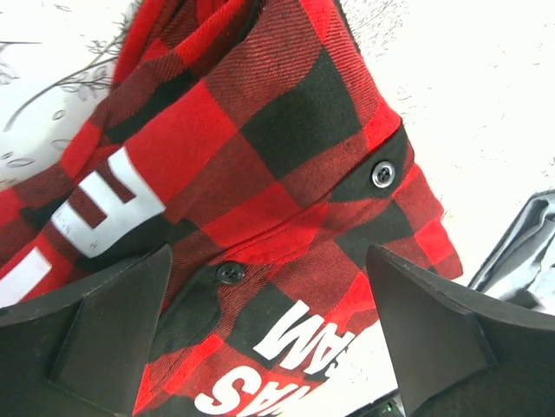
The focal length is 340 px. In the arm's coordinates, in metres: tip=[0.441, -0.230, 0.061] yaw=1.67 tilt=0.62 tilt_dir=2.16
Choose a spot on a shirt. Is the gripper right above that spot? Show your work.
Shirt: pixel (261, 166)
Where the gripper would land: (260, 245)
Offset right in the picture: about 0.002 m
Offset up in the picture: about 0.038 m
Picture right, in the arm's axes = (cos(yaw), sin(yaw)) = (cos(1.67), sin(1.67)) = (-0.099, 0.995)
Picture up, in the arm's axes = (-sin(yaw), cos(yaw)) = (-0.995, -0.099)
Move = offset right * picture right + offset up * picture up = 0.002 * (-0.099, 0.995) + 0.038 * (-0.995, -0.099) = (-0.038, -0.002) m
Target = tip + move = (0.441, -0.230) + (-0.038, -0.002) = (0.403, -0.232) m
Distance to move = sqrt((-0.038)^2 + (-0.002)^2) = 0.038 m
Lined up (within 0.02 m)? 0.038 >= 0.02, so no
